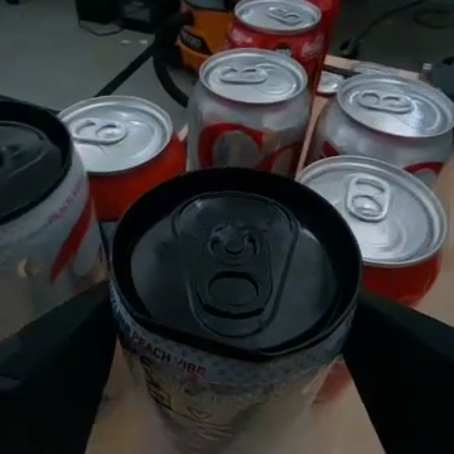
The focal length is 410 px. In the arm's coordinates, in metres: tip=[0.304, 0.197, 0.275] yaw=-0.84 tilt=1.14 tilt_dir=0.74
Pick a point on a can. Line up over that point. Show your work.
Can: at (227, 290)
Where the gripper would land: (230, 302)
Gap right in the picture: about -0.003 m
Gap up in the picture: about -0.012 m (measured in the arm's xy plane; from this camera angle, the point appears above the landing spot)
Picture right, in the arm's axes = (cos(yaw), sin(yaw)) = (cos(-0.84), sin(-0.84)) = (0.667, -0.745)
Picture up, in the arm's axes = (-sin(yaw), cos(yaw)) = (0.745, 0.667)
Move = gap right * picture right + gap up * picture up = -0.003 * (0.667, -0.745) + (-0.012) * (0.745, 0.667) = (-0.011, -0.006) m
New position = tip + move = (0.304, 0.197) + (-0.011, -0.006) = (0.293, 0.191) m
Length of the move = sqrt((-0.011)^2 + (-0.006)^2) = 0.013 m
Lined up already (within 0.02 m)? 0.013 < 0.02, so yes
